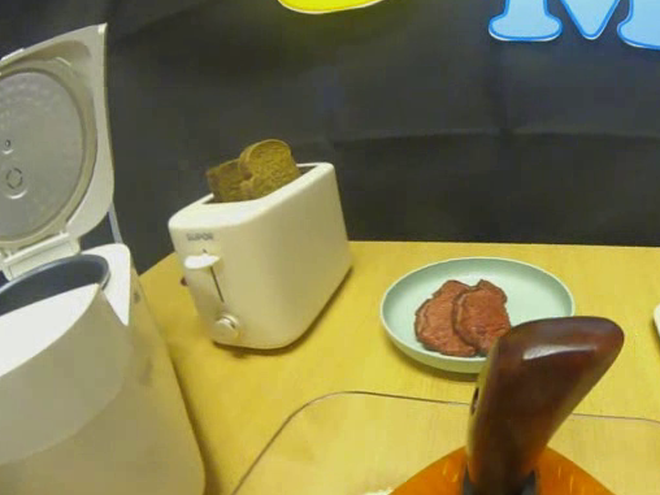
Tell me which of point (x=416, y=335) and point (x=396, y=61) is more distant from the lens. Point (x=396, y=61)
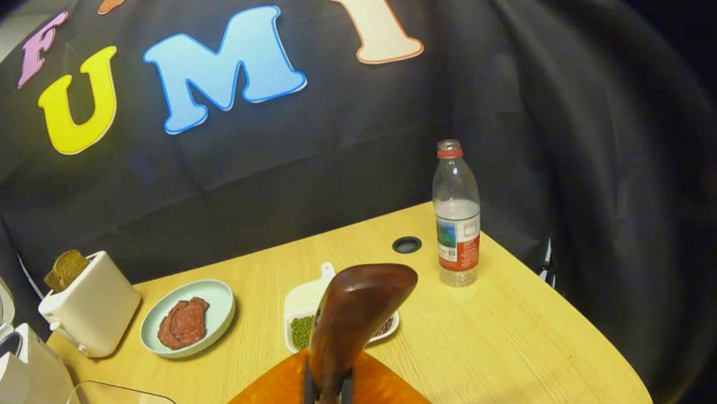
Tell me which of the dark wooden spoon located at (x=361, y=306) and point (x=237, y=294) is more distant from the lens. Point (x=237, y=294)
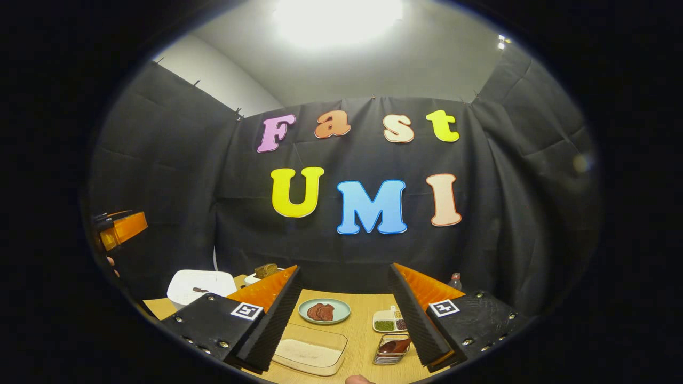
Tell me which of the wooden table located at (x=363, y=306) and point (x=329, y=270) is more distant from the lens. Point (x=329, y=270)
